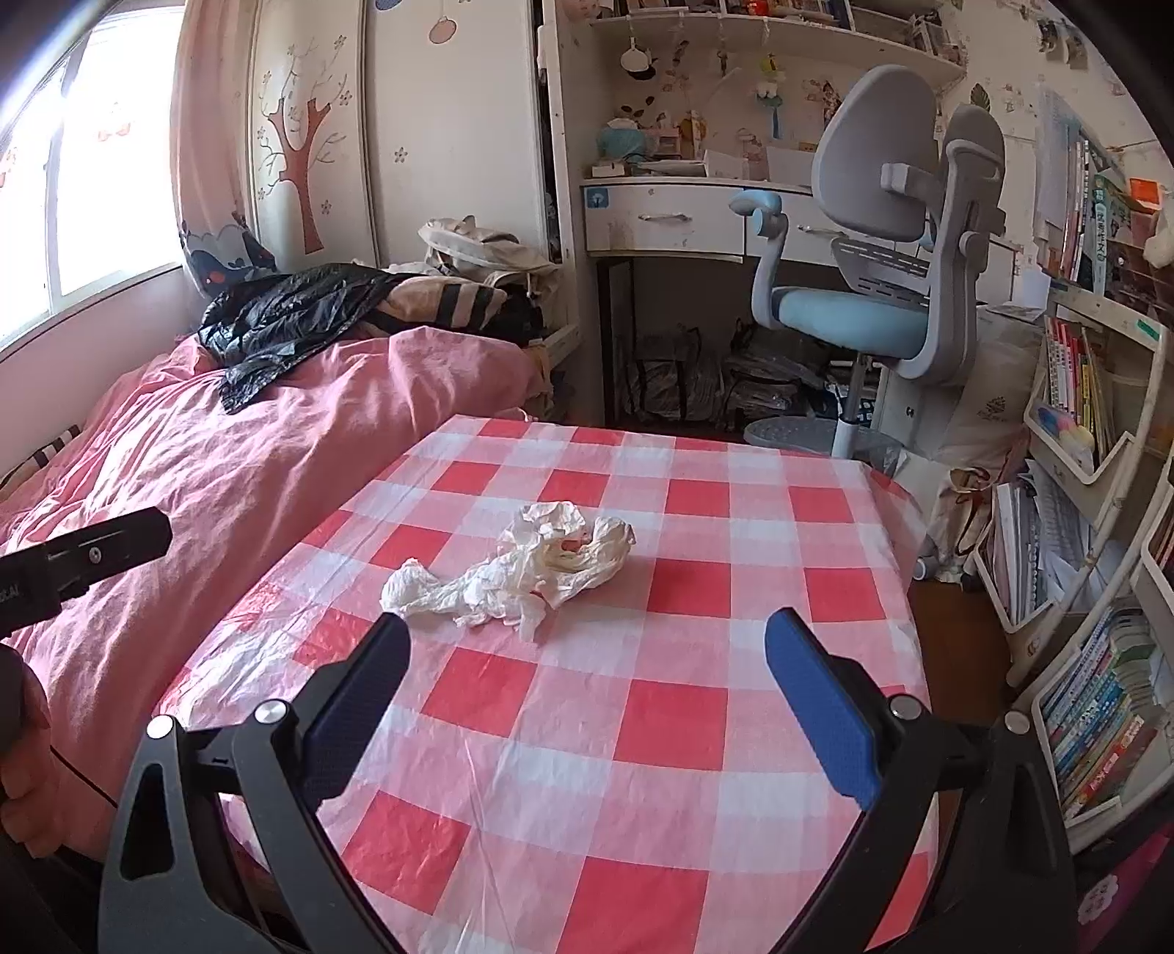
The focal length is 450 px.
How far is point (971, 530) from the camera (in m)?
0.692
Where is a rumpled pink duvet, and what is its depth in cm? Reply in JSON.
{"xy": [235, 470], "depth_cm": 37.1}
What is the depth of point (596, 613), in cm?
29.2
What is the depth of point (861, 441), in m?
0.864
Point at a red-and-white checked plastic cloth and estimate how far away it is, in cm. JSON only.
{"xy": [660, 720], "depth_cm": 22.1}
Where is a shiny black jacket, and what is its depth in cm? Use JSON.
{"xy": [293, 309], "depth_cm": 75.5}
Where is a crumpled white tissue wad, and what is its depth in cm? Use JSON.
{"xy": [513, 569], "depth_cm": 28.2}
